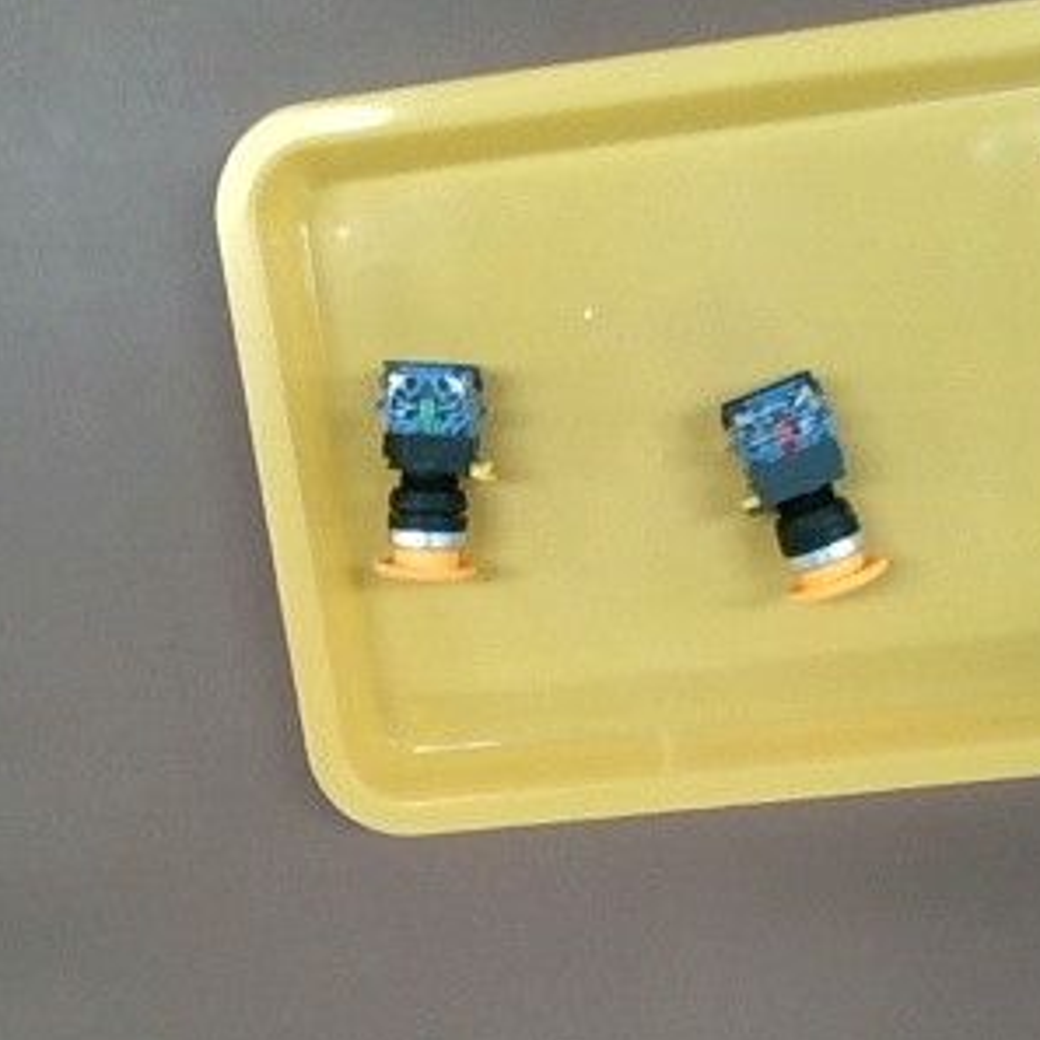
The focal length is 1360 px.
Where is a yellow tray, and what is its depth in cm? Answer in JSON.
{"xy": [943, 211], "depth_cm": 47.7}
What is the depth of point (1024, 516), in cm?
50.3
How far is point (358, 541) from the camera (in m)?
0.517
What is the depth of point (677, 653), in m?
0.524
